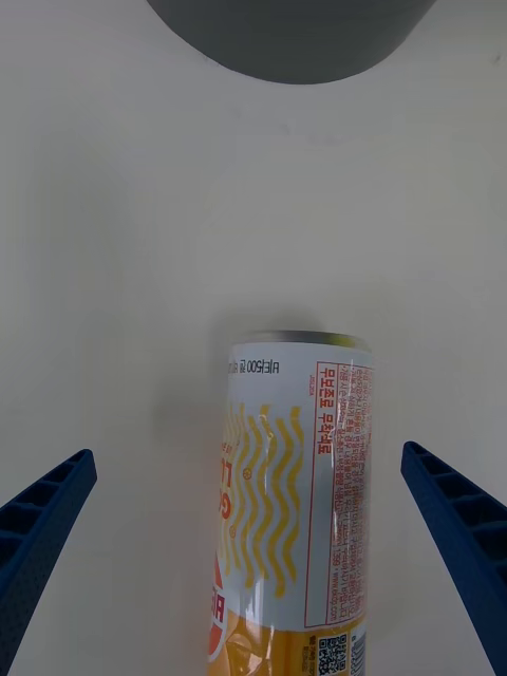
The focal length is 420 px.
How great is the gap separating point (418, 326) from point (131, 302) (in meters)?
0.128

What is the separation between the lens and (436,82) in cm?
21.3

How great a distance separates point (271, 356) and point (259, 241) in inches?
2.86

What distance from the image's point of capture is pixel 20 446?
156 mm

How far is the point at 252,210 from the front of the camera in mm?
186

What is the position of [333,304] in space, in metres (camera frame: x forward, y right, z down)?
(0.185, 0.036, -0.016)

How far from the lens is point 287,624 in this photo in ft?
0.388

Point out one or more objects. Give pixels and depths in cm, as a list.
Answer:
- slim drink can [290,498]: 12.3 cm

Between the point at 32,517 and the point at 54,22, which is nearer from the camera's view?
the point at 32,517

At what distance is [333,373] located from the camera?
12.9cm

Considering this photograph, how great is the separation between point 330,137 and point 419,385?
12.4 centimetres

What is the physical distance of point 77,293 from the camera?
0.551 feet

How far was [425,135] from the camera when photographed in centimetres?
20.7

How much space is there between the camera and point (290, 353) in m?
0.129

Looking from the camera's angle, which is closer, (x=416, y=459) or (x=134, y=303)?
(x=416, y=459)

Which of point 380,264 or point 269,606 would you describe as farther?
point 380,264

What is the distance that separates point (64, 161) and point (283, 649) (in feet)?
0.640

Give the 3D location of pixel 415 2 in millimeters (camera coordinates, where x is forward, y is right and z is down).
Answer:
(168, 67, -138)
